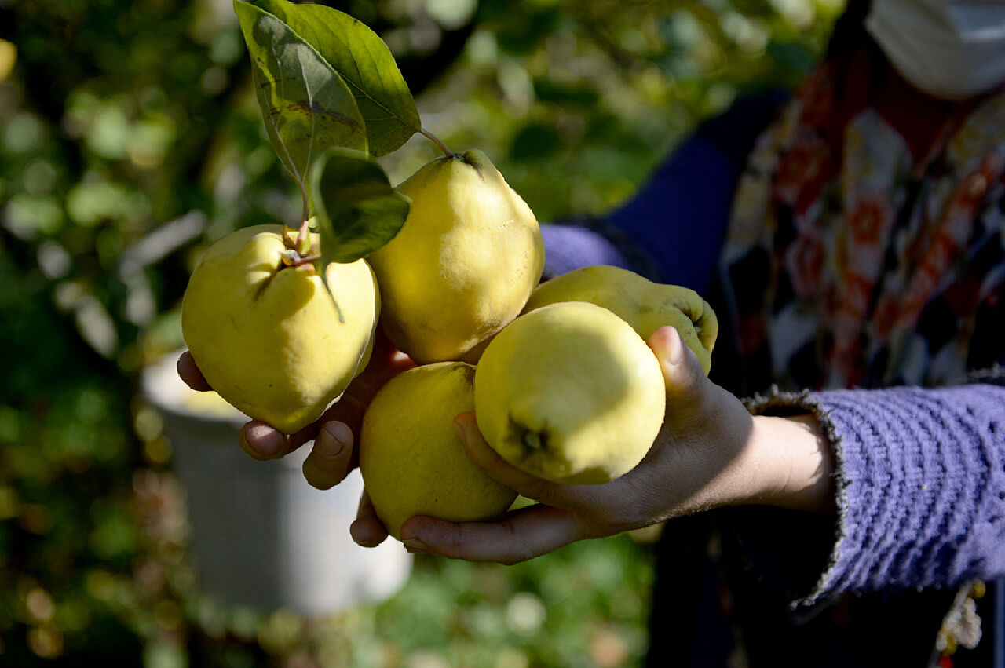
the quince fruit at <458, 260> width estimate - 67 mm.
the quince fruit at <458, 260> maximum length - 95 mm.
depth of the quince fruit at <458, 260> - 483 mm.
